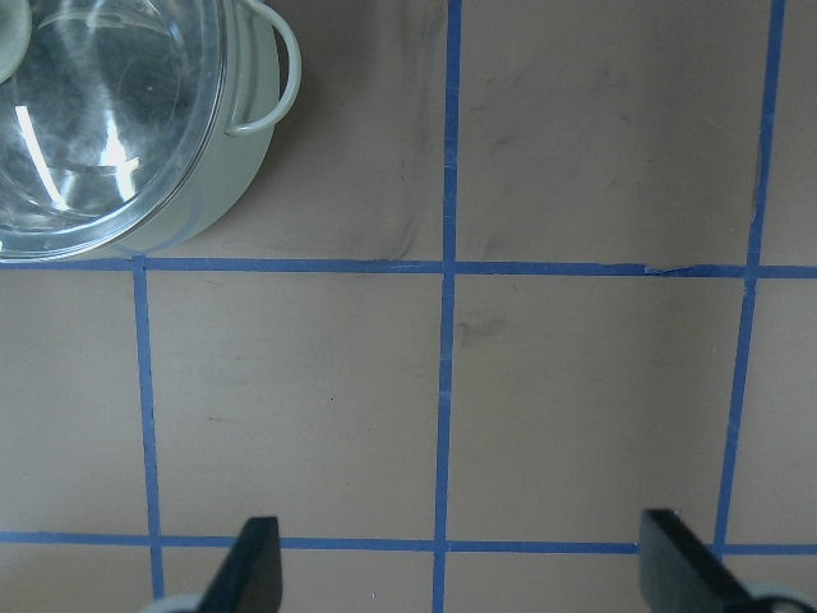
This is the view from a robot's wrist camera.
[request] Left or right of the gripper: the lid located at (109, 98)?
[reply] left
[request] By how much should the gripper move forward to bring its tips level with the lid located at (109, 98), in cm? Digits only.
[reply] 23.8
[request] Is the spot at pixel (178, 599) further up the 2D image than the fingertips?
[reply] no
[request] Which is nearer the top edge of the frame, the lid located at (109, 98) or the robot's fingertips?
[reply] the lid located at (109, 98)
